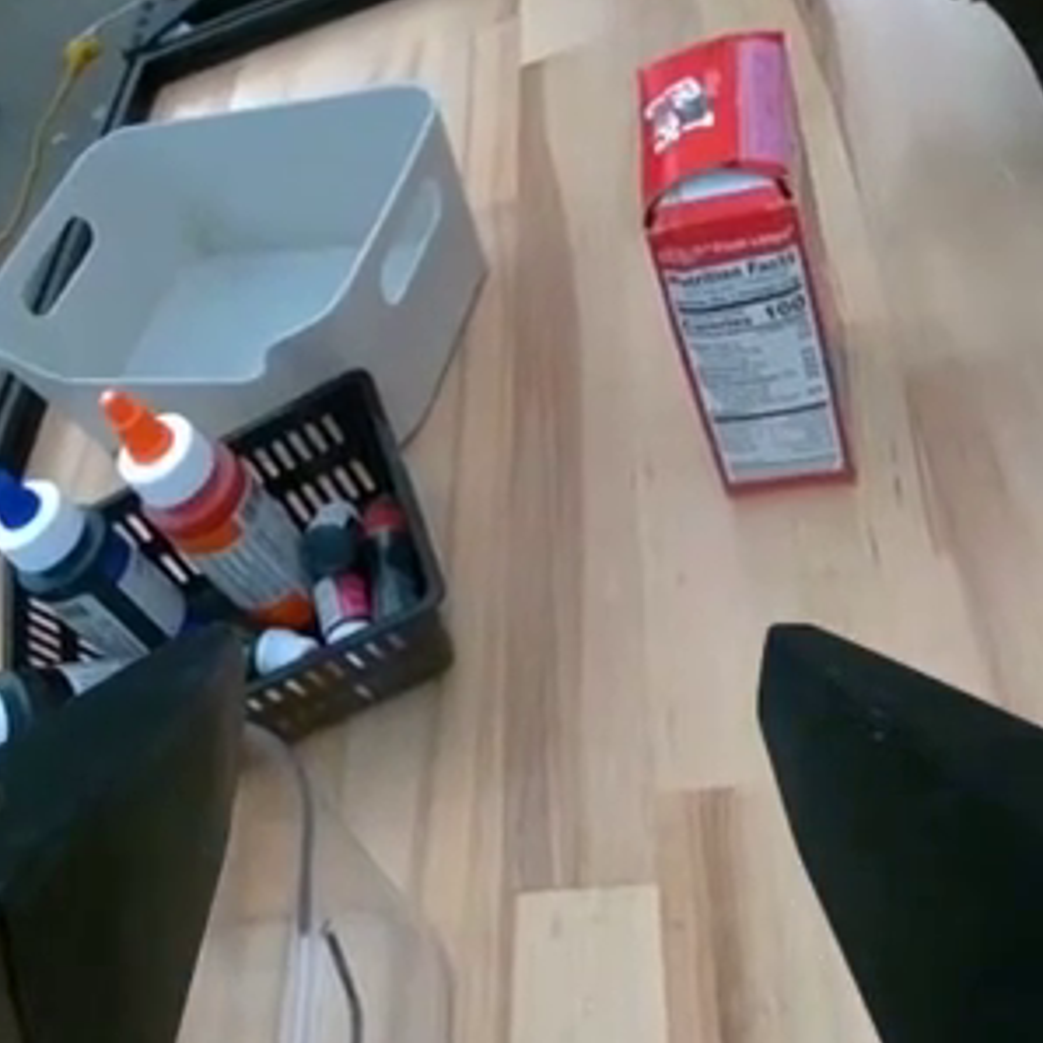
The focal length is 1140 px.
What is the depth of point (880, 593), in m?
0.34
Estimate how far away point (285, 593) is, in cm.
39.7
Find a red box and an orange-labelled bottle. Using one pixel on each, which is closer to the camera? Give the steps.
Red box: at (722, 155), depth ≈ 28.2 cm
Orange-labelled bottle: at (208, 505), depth ≈ 36.1 cm
Depths: 28.2 < 36.1
Answer: red box
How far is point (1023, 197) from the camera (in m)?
0.40
